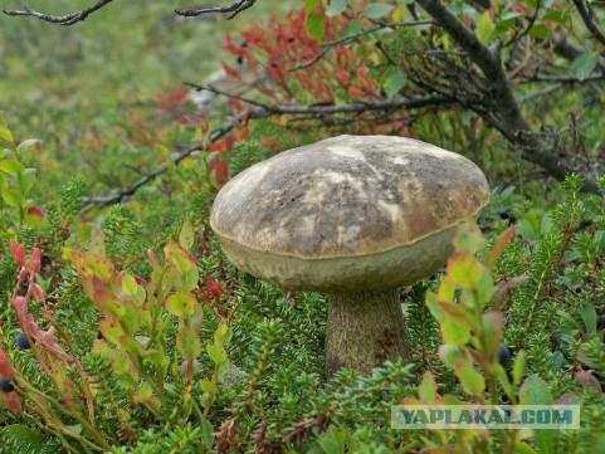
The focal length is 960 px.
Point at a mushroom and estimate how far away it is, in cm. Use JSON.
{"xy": [351, 232], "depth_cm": 48.2}
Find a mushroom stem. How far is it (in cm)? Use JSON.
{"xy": [365, 330], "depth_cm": 55.2}
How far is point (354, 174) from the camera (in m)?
0.507
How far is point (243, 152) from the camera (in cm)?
75.1
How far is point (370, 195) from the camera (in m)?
0.493
